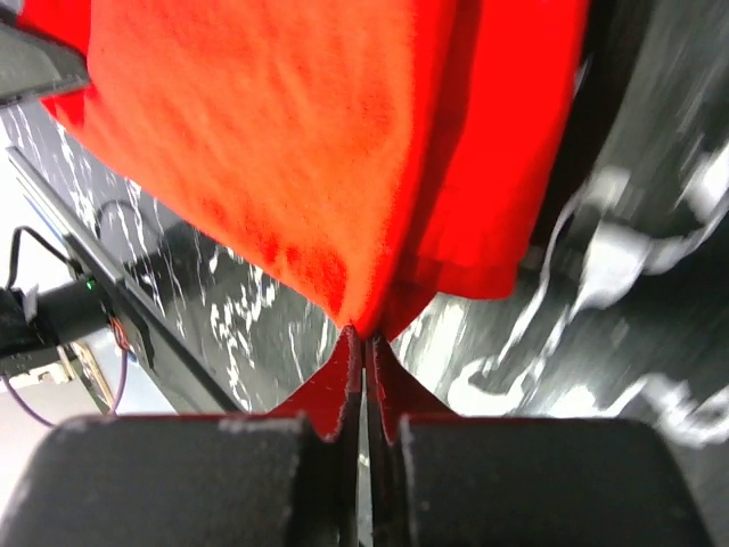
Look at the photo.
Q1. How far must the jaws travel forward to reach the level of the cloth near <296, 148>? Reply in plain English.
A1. Approximately 5.0 centimeters.

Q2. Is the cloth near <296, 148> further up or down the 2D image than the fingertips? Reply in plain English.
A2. In the 2D image, the cloth near <296, 148> appears further up.

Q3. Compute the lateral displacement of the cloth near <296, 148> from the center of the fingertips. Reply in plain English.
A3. Close to 2.3 centimeters to the left.

